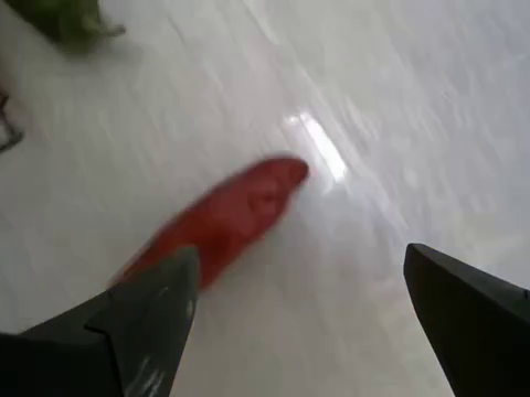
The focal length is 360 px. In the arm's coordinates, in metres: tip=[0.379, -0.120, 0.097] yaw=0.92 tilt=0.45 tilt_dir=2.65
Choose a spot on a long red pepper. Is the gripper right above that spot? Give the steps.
Long red pepper: pixel (226, 221)
Where the gripper would land: (294, 246)
Gap right in the picture ≈ -0.035 m
Gap up in the picture ≈ 0.015 m
Picture right, in the arm's axes = (cos(yaw), sin(yaw)) = (cos(0.92), sin(0.92)) = (0.606, 0.796)
Picture up, in the arm's axes = (-sin(yaw), cos(yaw)) = (-0.796, 0.606)
Move = gap right × picture right + gap up × picture up = -0.035 × (0.606, 0.796) + 0.015 × (-0.796, 0.606) = (-0.033, -0.019) m
New position = tip + move = (0.379, -0.120) + (-0.033, -0.019) = (0.346, -0.139) m
Distance to move = √((-0.033)² + (-0.019)²) = 0.038 m
Lined up (within 0.02 m)? 0.038 ≥ 0.02, so no
